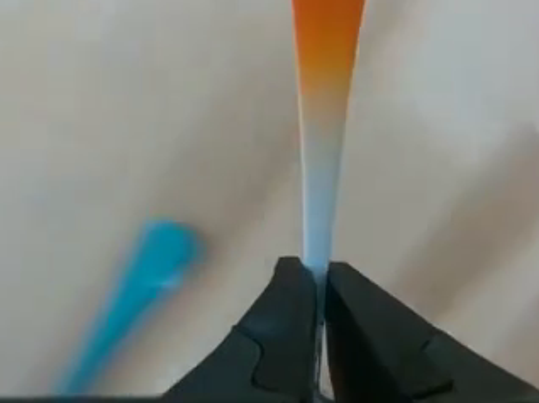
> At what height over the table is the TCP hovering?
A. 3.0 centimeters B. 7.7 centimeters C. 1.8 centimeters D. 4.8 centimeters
B
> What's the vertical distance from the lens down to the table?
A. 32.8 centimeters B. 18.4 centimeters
B
